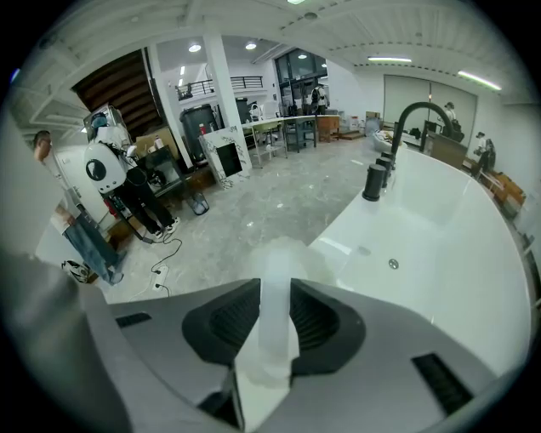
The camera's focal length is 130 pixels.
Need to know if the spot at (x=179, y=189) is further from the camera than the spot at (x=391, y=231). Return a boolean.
true

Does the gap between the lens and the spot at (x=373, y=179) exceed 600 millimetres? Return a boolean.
false

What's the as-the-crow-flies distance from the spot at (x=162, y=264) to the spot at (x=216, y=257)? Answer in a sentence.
The distance is about 602 millimetres.

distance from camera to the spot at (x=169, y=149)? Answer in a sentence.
It's 1137 millimetres away.

